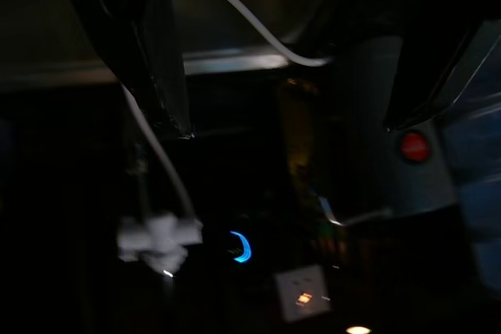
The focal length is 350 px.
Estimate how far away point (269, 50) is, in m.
0.52
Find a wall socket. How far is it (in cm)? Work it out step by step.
Location: (302, 288)
Edges: (297, 270), (308, 317)
Span in the image = sqrt((308 - 297)^2 + (317 - 270)^2) = 48 px
Real span ≈ 8.4 cm
Depth = focal length * real span / span in the image = 350 * 8.4 / 48 = 61.2 cm
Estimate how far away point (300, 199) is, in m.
0.57
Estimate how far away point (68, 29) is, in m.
0.47
